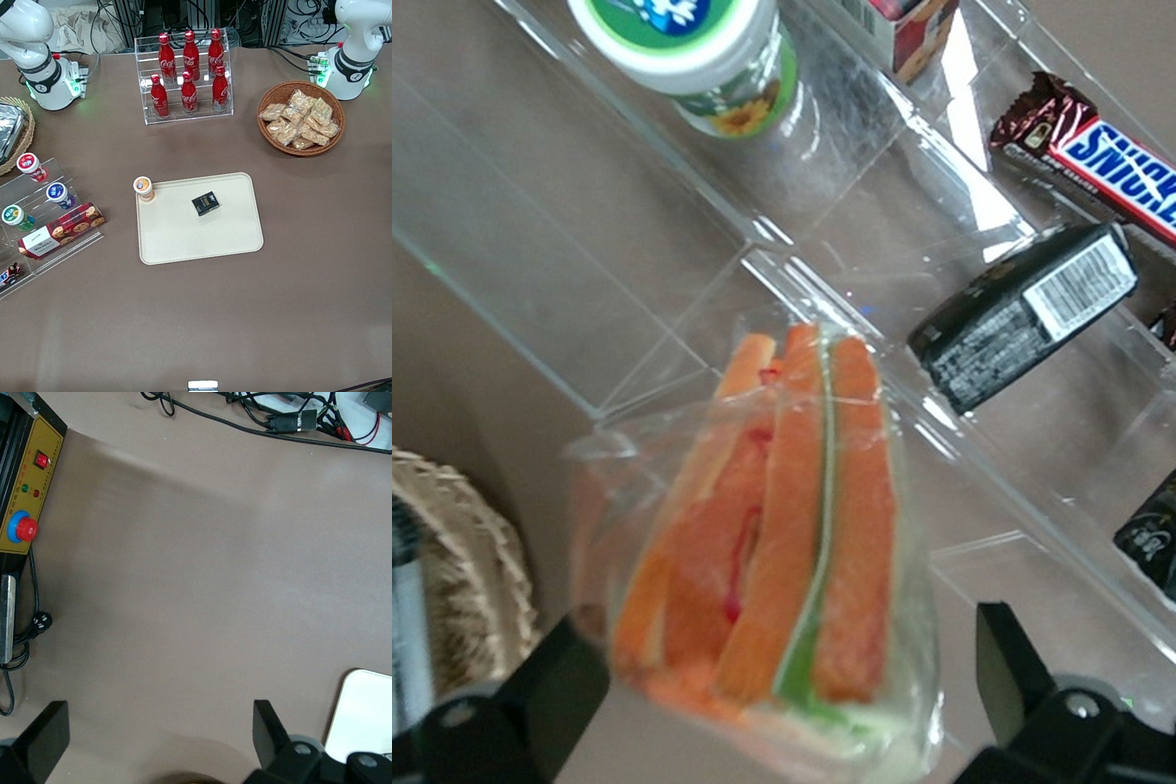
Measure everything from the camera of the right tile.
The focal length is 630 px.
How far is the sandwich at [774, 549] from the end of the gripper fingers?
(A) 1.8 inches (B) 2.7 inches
(A)
